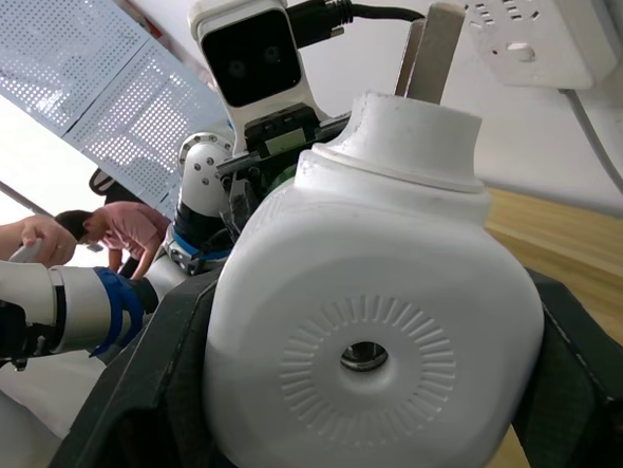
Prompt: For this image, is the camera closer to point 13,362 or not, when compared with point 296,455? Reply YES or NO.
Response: NO

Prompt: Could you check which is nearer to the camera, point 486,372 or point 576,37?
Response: point 486,372

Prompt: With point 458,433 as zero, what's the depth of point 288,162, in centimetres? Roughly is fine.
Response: 14 cm

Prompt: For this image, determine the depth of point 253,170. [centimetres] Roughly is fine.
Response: 22 cm

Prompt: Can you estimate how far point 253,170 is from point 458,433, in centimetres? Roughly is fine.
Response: 17 cm

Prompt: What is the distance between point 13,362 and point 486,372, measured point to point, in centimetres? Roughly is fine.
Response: 29 cm

